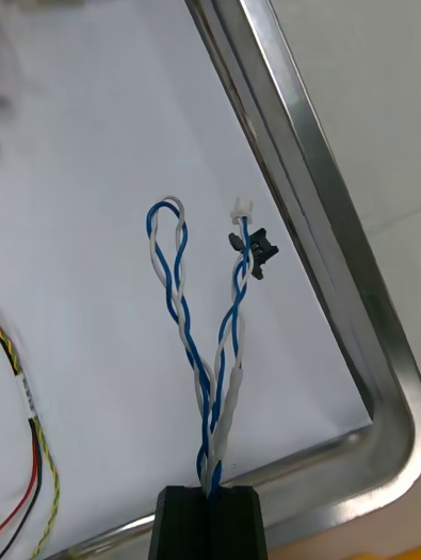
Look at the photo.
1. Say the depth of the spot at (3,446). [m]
0.216 m.
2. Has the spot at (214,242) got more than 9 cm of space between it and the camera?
Yes.
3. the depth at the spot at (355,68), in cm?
20.2 cm.
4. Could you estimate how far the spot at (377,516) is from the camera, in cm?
22.0 cm.
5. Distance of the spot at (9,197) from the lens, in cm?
20.6 cm.
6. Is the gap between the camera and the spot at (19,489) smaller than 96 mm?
No.
